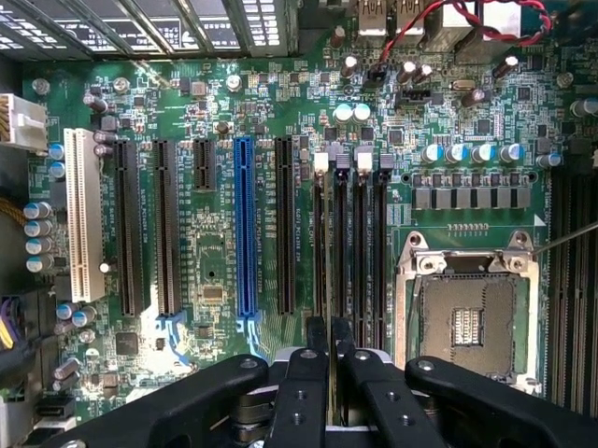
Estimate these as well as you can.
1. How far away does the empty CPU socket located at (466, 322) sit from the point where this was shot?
196 millimetres.
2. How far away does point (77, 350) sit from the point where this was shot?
199 millimetres.
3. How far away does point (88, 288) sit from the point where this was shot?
181 millimetres.
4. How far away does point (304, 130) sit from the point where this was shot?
192 millimetres.
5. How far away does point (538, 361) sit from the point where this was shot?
198 millimetres.
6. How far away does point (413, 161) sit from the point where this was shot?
192 millimetres.
